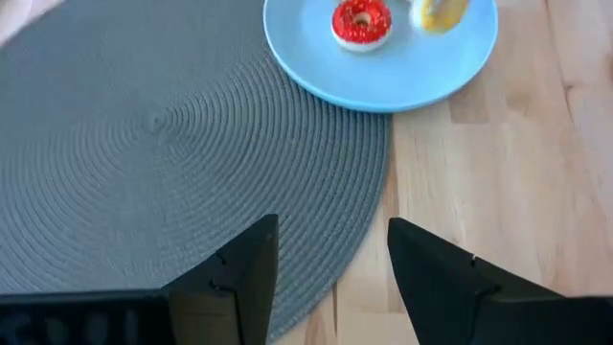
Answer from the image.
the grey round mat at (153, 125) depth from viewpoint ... 249 mm.
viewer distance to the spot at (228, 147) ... 238 mm.
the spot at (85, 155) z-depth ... 244 mm.
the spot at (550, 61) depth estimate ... 244 mm.
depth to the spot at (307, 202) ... 218 mm.
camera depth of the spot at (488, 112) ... 233 mm.
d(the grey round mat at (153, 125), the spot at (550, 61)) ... 321 mm.
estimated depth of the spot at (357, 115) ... 239 mm.
